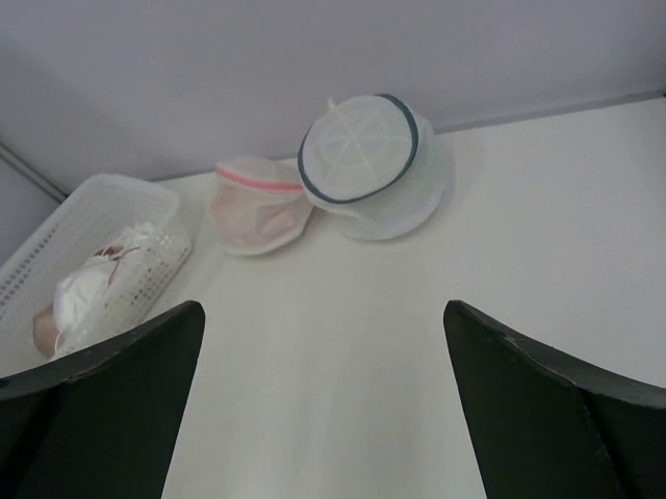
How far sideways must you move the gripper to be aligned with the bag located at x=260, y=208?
3.8 in to the left
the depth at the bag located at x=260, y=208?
22.4 in
